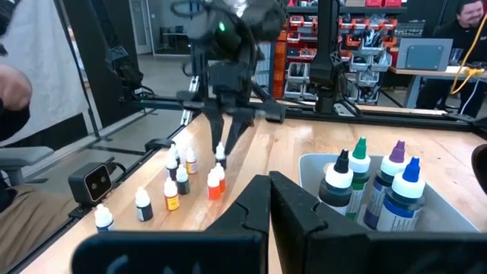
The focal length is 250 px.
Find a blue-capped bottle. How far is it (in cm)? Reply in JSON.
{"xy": [403, 205], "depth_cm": 24.7}
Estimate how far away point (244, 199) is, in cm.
7.6
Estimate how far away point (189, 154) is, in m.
0.421
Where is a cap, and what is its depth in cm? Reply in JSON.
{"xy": [340, 167], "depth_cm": 26.2}
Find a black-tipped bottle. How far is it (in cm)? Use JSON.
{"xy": [335, 186], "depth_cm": 26.5}
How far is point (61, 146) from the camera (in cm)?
214.8
